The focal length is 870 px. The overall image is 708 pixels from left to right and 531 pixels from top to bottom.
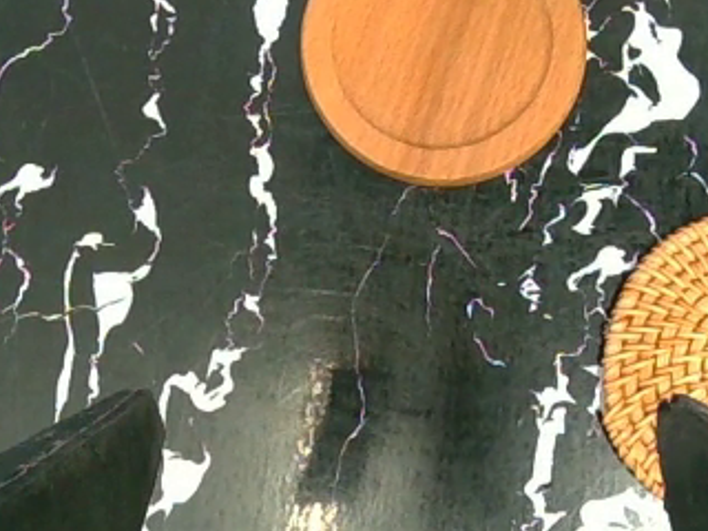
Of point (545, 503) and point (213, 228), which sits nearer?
point (545, 503)

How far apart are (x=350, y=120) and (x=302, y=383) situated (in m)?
0.084

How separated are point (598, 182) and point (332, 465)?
0.401 ft

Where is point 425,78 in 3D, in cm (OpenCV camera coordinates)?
(2.3, -5.9, 27.4)

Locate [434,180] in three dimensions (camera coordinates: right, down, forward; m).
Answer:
(0.025, -0.026, 0.269)

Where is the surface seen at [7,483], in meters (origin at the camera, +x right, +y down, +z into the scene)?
(-0.040, 0.025, 0.102)

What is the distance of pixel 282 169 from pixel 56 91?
80 millimetres

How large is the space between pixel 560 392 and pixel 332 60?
127 millimetres

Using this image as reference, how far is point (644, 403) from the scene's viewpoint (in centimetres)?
25.6

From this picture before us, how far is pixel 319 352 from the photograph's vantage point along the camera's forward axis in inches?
10.79

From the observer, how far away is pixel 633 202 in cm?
26.8

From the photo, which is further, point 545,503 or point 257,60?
point 257,60

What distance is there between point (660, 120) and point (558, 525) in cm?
13.1

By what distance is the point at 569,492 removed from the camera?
0.854ft

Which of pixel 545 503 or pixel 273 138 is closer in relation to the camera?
pixel 545 503

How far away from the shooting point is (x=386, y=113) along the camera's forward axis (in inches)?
10.77

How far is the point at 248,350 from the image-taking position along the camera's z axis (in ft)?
0.908

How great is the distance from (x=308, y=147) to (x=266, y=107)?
0.063ft

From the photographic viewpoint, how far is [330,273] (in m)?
0.276

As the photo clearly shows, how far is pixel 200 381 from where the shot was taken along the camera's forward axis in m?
0.277

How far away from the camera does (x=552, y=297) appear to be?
0.268 metres
